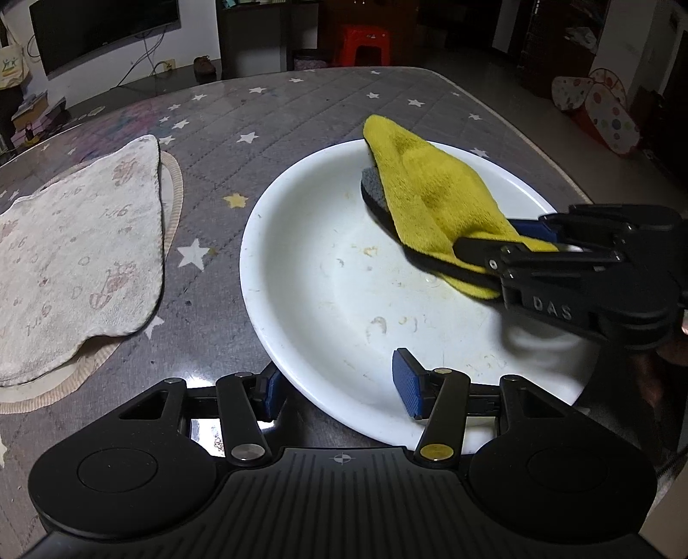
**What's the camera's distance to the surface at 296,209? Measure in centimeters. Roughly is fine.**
20cm

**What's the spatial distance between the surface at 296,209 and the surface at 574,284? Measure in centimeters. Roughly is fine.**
16cm

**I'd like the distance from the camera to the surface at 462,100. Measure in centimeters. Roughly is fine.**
42cm

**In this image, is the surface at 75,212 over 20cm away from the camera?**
yep

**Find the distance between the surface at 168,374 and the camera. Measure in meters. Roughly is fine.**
0.16m

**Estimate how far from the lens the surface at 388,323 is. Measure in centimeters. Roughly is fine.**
19cm

